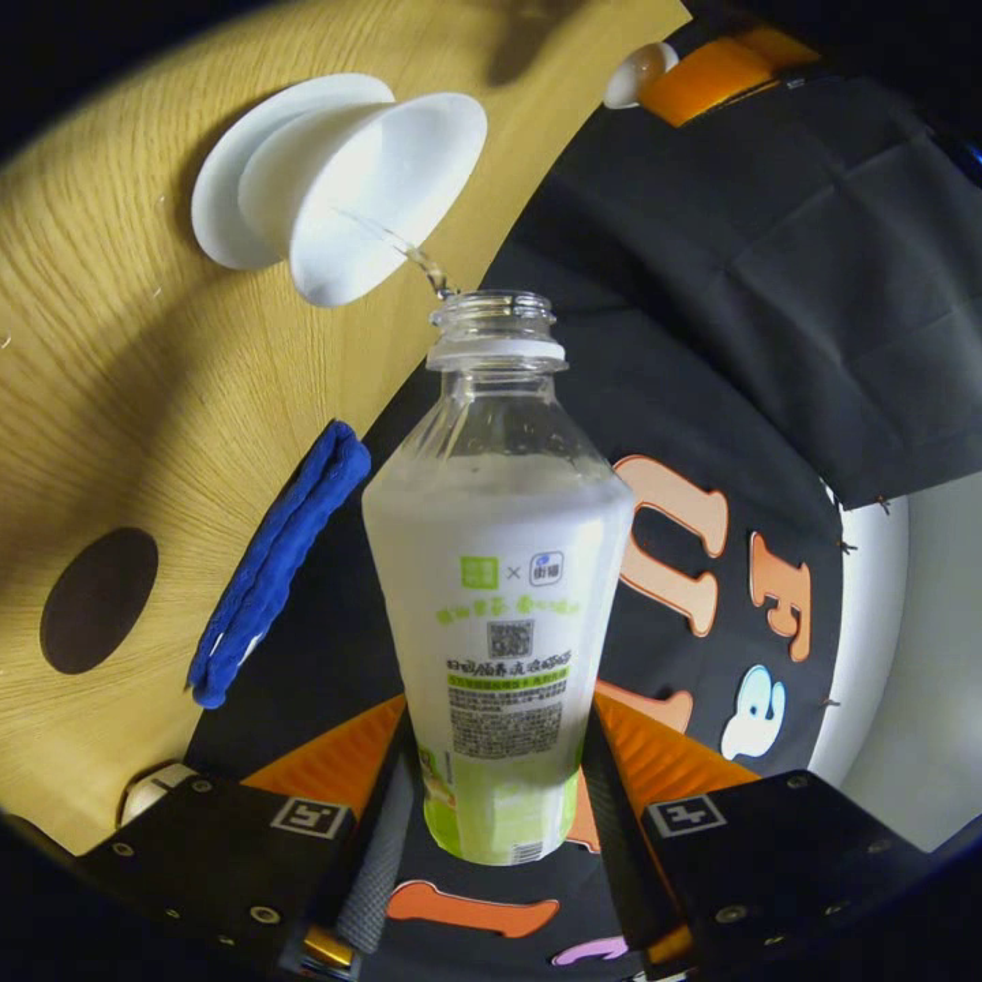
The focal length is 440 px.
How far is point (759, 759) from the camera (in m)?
0.679
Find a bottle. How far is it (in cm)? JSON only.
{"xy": [499, 506], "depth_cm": 7.4}
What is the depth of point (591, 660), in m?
0.094
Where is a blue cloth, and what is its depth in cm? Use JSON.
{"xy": [336, 465], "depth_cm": 42.2}
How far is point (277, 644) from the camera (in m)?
0.488
